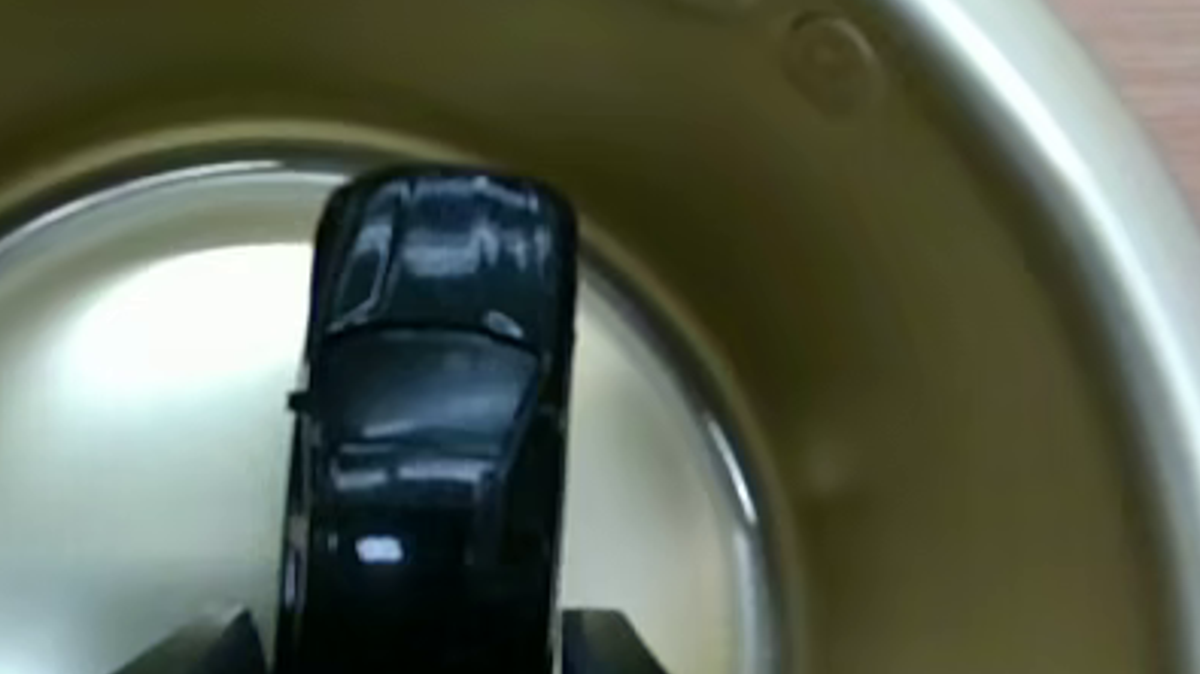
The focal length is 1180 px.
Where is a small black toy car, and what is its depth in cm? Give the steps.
Location: (432, 429)
Opposite edges: (286, 499), (559, 517)
Apparent size = sqrt((559 - 286)**2 + (517 - 499)**2) = 274 px
Real size ~ 2.5 cm
Distance = focal length * real size / apparent size = 1180 * 2.5 / 274 = 10.8 cm
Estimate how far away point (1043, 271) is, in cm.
10.9
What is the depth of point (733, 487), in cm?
15.5
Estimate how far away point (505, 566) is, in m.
0.107
